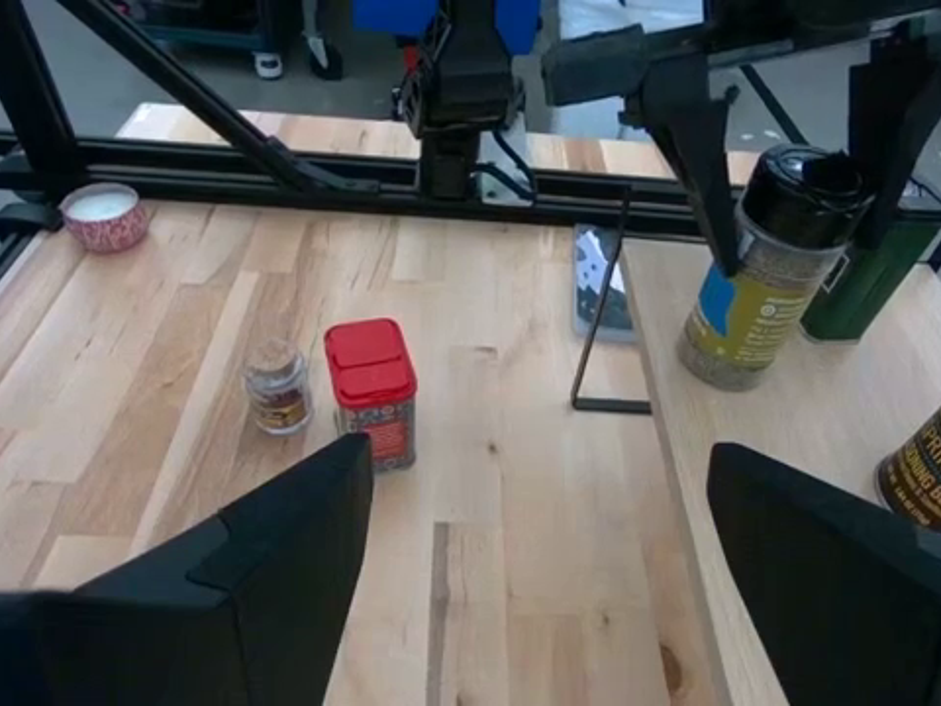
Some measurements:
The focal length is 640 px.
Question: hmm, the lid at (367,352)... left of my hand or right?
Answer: Left

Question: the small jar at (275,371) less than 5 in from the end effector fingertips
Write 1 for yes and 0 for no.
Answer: 0

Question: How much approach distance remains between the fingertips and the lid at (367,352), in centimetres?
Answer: 26.6 cm

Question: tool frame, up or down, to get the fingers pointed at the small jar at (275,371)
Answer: Down

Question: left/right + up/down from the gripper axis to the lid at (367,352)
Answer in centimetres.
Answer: Left: 8.2 cm, then down: 7.6 cm

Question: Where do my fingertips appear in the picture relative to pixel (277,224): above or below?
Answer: Below

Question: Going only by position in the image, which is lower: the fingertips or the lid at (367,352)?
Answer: The fingertips

